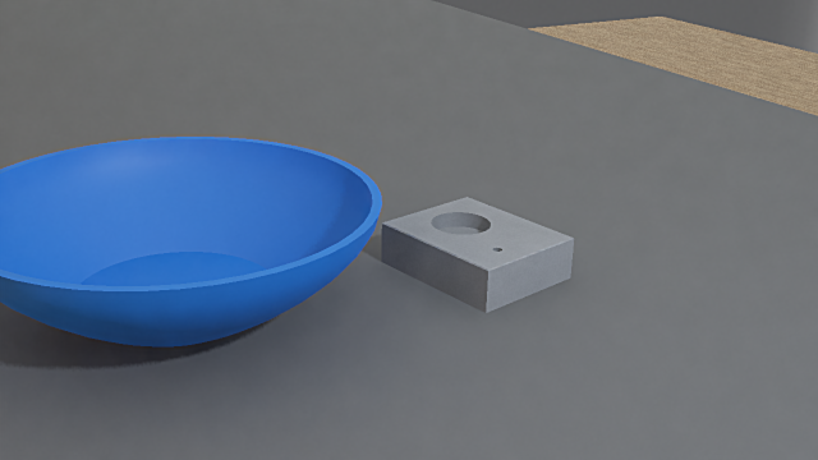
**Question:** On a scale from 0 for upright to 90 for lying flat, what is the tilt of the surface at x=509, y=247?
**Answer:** ~90°

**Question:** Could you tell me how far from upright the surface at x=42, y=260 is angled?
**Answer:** ~53°

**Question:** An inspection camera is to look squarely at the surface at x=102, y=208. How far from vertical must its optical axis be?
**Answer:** ~42°

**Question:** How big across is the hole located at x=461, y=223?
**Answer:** ~27 mm

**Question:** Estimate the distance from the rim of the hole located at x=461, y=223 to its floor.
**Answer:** ~7 mm

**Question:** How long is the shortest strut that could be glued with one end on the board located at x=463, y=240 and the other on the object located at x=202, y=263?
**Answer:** ~26 mm

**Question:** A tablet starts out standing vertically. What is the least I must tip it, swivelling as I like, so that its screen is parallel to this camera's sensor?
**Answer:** ~22°

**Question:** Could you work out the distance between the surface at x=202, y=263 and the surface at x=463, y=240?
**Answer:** ~112 mm

